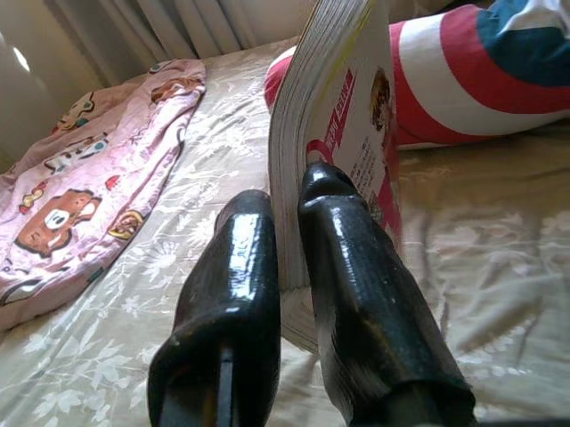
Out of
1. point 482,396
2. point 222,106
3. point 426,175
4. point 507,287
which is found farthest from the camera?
point 222,106

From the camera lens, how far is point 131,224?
2.485 feet

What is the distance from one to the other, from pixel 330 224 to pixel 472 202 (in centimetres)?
54.7

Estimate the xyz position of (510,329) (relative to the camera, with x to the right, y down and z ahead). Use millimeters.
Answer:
(260, 134, 399)

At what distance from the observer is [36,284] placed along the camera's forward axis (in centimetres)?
64.6

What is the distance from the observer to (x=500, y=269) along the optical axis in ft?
1.484

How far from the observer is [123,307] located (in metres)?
0.615

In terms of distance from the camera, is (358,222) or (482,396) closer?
(358,222)

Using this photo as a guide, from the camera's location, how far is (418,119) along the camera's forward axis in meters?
0.567

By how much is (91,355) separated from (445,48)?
716 mm

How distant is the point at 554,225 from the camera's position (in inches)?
18.50

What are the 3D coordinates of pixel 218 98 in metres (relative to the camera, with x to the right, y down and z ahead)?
(-0.201, -0.363, 1.141)

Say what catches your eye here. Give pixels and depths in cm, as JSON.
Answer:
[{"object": "thin book", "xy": [343, 115], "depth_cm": 12.2}]

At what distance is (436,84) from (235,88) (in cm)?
76.8

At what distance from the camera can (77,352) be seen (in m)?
0.573

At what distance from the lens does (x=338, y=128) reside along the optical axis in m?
0.119

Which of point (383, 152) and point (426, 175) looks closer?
point (383, 152)

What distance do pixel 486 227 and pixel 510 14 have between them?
306 millimetres
